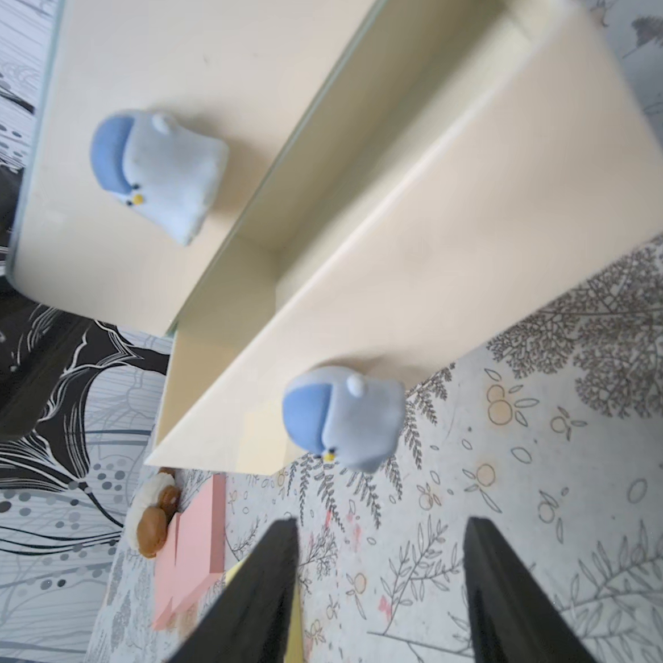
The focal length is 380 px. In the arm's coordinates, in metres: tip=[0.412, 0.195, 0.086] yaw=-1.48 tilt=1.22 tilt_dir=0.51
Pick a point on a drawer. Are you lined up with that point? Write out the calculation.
Drawer: at (431, 235)
Going straight down, the gripper lands at: (530, 553)
Gap right in the picture ≈ 0.043 m (measured in the arm's xy plane; from this camera angle, the point appears left of the landing spot)
Gap up in the picture ≈ 0.049 m
Picture right, in the arm's axes = (cos(yaw), sin(yaw)) = (cos(-1.48), sin(-1.48)) = (0.091, -0.996)
Picture up, in the arm's axes = (-sin(yaw), cos(yaw)) = (0.996, 0.091)
Move = gap right × picture right + gap up × picture up = 0.043 × (0.091, -0.996) + 0.049 × (0.996, 0.091) = (0.053, -0.038) m
New position = tip + move = (0.412, 0.195) + (0.053, -0.038) = (0.465, 0.157) m
Length of the move = √(0.053² + (-0.038)²) = 0.065 m
Lined up (within 0.02 m)? 0.065 ≥ 0.02, so no
